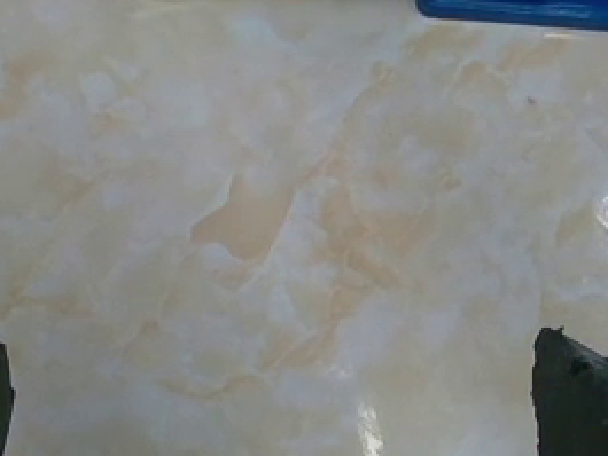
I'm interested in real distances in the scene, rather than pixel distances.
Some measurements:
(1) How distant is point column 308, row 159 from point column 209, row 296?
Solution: 6.5 centimetres
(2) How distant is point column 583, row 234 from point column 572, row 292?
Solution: 2.2 centimetres
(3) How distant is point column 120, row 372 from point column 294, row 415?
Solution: 6.7 centimetres
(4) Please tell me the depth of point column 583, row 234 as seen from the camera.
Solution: 34.1 centimetres
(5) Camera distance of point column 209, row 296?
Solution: 33.8 centimetres
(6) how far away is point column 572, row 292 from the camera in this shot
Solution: 33.7 centimetres
